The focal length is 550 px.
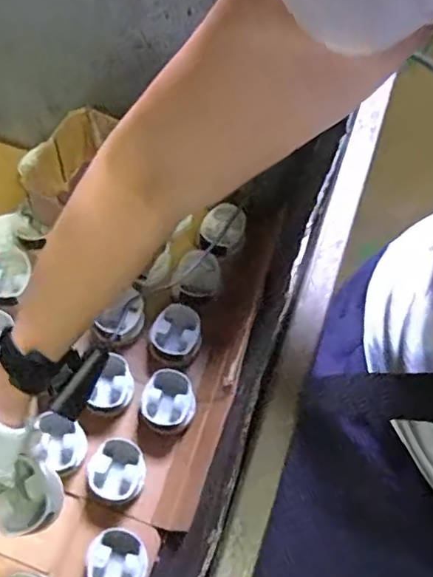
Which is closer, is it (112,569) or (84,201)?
(84,201)

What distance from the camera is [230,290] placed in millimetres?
807

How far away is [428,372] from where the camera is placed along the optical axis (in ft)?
1.206

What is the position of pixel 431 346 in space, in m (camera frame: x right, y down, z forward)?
(0.136, 0.040, 0.376)

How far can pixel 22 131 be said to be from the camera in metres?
0.908

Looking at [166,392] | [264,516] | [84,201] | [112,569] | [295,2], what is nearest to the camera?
[295,2]

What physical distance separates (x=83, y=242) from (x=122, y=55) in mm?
412

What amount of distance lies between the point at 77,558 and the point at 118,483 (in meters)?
0.106

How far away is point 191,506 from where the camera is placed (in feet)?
2.173

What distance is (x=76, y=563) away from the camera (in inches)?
25.37

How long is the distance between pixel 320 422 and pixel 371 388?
0.147ft

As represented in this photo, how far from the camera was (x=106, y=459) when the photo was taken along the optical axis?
678mm

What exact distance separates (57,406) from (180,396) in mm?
285

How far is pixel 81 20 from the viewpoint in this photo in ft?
2.179

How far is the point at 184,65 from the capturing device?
11.41 inches

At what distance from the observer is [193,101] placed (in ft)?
0.949

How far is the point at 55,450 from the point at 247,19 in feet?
2.009

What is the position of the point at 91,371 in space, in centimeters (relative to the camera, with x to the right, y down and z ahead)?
(-11.0, 7.3, 46.7)

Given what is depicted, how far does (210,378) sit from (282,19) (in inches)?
22.94

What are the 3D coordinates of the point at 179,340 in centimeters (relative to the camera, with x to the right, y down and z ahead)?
(-5.4, 7.6, 77.1)

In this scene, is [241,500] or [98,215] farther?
[98,215]

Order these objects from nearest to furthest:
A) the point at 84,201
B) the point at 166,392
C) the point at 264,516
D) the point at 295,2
the point at 295,2, the point at 264,516, the point at 84,201, the point at 166,392
